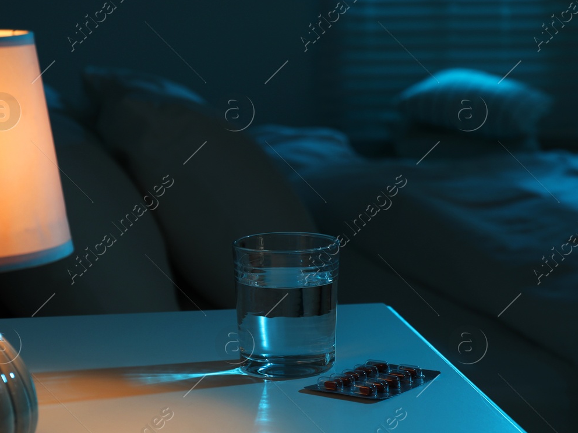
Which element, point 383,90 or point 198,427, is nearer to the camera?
point 198,427

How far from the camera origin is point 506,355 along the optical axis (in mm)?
1372

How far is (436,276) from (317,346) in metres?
0.72

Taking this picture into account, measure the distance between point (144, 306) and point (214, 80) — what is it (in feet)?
7.20

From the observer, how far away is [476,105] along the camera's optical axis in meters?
2.96

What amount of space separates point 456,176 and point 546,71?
1.73m

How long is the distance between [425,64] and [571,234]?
2.07 metres

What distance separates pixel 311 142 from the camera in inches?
96.2

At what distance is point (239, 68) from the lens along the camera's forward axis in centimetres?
337

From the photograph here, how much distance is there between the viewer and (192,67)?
3.33 metres

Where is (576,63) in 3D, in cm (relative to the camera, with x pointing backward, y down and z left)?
(-357, -62, -116)

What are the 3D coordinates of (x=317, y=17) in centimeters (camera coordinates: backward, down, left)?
(-342, -75, -11)

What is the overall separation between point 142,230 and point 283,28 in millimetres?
2217

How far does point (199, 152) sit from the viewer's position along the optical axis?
1380mm

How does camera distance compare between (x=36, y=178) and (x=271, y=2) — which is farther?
(x=271, y=2)

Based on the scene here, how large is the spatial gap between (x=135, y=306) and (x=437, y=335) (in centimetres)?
51

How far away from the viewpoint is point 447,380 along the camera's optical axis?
797mm

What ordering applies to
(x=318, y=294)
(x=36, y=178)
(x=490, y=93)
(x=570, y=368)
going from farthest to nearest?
(x=490, y=93) → (x=570, y=368) → (x=318, y=294) → (x=36, y=178)

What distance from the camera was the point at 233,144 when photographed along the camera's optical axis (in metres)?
1.42

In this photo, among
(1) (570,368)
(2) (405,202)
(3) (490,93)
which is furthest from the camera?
(3) (490,93)

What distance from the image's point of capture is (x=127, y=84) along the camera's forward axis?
1.52m

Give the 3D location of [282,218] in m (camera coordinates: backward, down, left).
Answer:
(-1.39, 0.00, 0.01)

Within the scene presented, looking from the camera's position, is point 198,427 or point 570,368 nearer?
point 198,427
